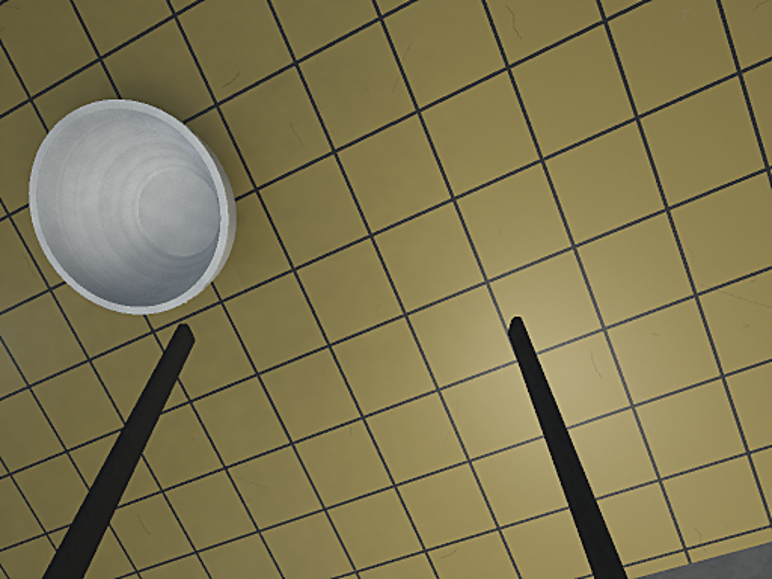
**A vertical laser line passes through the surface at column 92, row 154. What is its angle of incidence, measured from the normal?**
64°

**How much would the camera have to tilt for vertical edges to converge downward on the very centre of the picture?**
11°

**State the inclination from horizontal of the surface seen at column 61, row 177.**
74°

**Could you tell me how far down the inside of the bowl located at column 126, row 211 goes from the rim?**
1.6 in

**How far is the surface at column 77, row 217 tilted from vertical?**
25°

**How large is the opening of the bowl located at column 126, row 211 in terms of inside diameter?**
3.6 in

